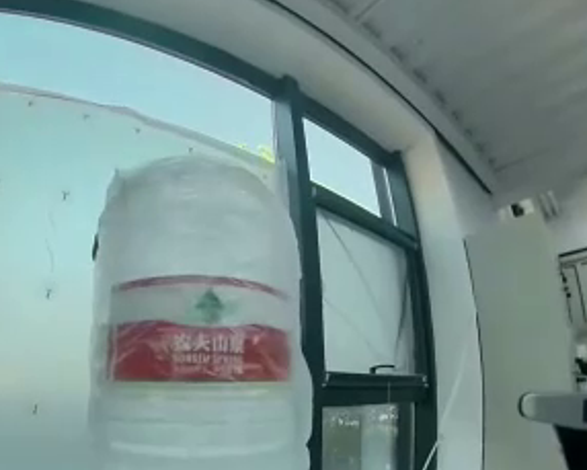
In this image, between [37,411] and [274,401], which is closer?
[274,401]

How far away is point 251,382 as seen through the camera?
0.865 feet

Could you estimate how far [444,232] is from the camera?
1886 mm

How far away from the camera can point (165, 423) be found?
0.215 m

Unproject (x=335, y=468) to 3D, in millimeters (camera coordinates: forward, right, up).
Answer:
(1068, 225, -948)

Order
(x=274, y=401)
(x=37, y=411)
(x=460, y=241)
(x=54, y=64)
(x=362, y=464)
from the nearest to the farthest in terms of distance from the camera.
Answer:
(x=274, y=401) < (x=37, y=411) < (x=54, y=64) < (x=362, y=464) < (x=460, y=241)

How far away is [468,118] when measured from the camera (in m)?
2.449

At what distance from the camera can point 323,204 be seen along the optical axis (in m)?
1.488

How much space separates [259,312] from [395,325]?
145.3cm

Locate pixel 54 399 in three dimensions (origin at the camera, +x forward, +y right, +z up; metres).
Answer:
(0.558, -0.606, -0.393)

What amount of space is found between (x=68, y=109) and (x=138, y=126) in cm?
26.2

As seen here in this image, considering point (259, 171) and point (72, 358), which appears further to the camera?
point (259, 171)

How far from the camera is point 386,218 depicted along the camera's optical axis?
202.4cm

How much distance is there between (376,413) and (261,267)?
1384 mm

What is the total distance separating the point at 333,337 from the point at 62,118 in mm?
1319

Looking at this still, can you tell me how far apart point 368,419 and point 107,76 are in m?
1.897

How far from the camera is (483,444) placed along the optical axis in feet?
4.168

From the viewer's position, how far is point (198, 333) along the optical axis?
0.257 m

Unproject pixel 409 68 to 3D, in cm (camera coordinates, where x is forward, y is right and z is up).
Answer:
(208.8, 78.2, 111.6)

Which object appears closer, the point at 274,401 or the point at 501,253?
the point at 274,401

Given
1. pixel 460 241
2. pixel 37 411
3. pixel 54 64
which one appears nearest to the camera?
pixel 37 411

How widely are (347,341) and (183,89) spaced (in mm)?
1336

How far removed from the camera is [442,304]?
173.3cm
